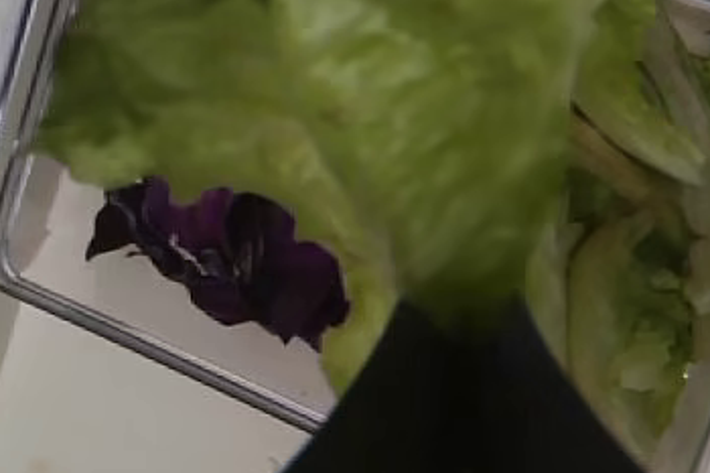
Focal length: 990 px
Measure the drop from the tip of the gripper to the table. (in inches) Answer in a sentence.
I'd estimate 6.4 inches.
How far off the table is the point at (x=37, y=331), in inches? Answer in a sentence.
Its height is 0.0 inches.
